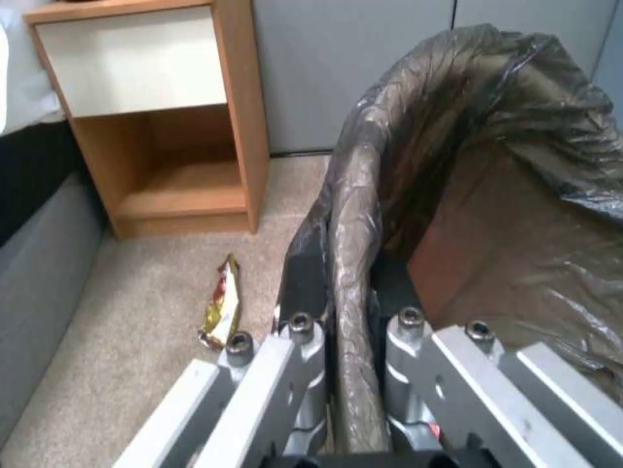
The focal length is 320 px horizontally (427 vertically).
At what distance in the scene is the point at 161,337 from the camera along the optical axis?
0.68 m

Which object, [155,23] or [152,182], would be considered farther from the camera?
[152,182]

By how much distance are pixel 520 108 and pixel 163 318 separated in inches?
28.50

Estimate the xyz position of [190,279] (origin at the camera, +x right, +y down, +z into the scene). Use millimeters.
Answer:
(-295, 78, 789)

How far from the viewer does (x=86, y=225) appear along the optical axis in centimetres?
76.8

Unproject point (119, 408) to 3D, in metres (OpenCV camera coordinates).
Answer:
(-0.355, 0.240, 0.590)

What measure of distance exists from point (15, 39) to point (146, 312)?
1.525 feet

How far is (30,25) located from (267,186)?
2.003 ft

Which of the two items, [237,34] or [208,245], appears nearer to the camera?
[237,34]

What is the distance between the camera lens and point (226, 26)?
2.156 ft

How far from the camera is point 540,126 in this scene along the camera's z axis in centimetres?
17.8

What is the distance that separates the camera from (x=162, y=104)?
2.259 ft

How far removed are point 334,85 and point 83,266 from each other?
0.79 metres

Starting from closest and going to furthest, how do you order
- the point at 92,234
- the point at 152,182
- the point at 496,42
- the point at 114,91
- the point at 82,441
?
1. the point at 496,42
2. the point at 82,441
3. the point at 114,91
4. the point at 92,234
5. the point at 152,182

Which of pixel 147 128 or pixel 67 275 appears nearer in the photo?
pixel 67 275

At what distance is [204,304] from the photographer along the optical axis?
73.7 cm

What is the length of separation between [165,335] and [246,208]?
1.030 ft

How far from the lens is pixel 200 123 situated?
3.471 feet

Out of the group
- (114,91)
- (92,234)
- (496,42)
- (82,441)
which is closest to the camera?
(496,42)

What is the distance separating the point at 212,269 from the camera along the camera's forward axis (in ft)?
2.64

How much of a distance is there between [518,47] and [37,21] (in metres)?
0.80

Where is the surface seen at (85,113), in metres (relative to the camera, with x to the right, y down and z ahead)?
(-0.501, -0.208, 0.706)

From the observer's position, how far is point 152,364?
2.112 ft
